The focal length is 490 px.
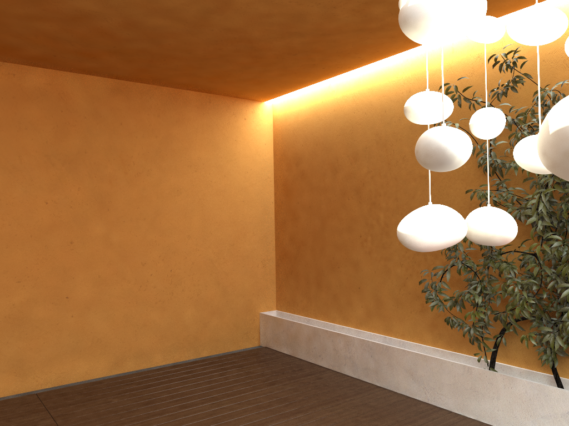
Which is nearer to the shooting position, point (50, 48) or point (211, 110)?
point (50, 48)

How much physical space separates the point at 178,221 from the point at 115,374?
66.5 inches

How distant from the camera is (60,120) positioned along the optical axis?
4.71m

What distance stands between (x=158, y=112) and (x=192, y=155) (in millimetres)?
590

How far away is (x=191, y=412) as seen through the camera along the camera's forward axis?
390 cm

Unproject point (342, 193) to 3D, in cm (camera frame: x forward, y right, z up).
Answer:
(519, 61, 20)

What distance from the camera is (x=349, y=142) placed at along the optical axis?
510 cm

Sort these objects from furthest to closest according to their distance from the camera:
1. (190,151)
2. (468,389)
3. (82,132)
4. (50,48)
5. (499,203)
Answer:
(190,151) > (82,132) > (50,48) > (468,389) > (499,203)

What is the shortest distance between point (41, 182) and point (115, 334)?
5.43ft

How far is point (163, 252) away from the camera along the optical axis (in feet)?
17.4

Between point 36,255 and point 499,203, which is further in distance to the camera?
point 36,255

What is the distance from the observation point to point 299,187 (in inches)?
227

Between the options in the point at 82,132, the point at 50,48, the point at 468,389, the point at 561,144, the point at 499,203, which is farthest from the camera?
the point at 82,132

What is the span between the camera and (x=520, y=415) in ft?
11.2

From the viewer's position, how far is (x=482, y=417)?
3.64m

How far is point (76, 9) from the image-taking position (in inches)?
133

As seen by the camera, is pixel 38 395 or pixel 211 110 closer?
pixel 38 395

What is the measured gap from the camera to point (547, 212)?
10.6 ft

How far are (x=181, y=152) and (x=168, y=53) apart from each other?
4.50 feet

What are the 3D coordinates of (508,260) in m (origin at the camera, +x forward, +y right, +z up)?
(3.73, 1.70, -0.36)

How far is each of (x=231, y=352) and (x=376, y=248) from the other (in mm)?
2179

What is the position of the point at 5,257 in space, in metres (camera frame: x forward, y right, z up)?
(4.41, -2.50, -0.40)

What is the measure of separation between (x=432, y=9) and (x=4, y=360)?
4.88 metres
